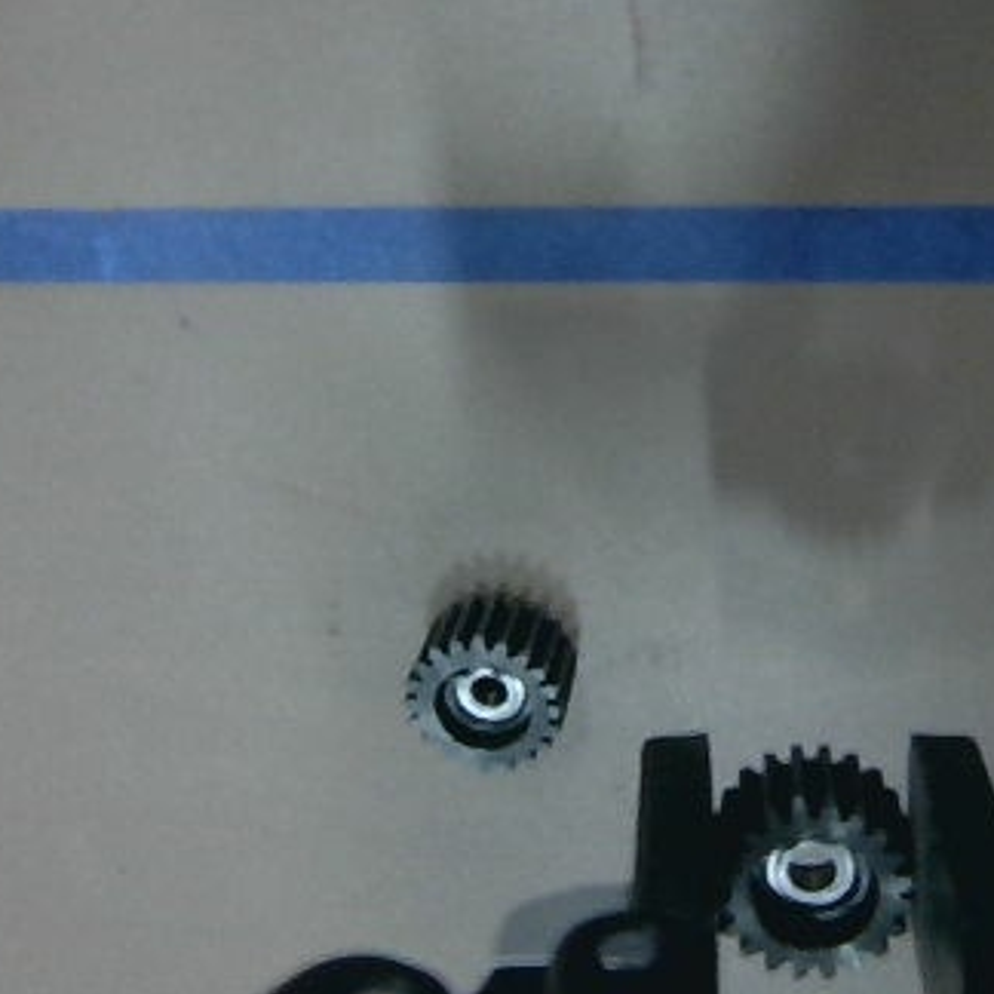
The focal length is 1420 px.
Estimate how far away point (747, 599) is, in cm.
19.2
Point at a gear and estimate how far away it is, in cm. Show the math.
Pixel: (817, 829)
Opposite edges: (810, 758), (822, 972)
Apparent size = sqrt((822 - 810)^2 + (972 - 758)^2) = 214 px
Actual size: about 2.3 cm
Depth = focal length * actual size / apparent size = 1420 * 2.3 / 214 = 15.3 cm
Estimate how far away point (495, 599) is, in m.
0.19
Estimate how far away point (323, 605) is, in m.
0.20
